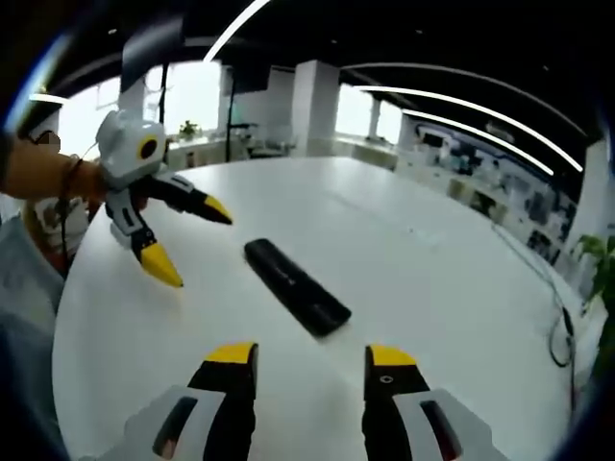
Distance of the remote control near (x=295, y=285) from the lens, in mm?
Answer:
Close to 204 mm.
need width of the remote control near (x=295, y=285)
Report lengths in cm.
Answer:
4.1 cm, roughly.
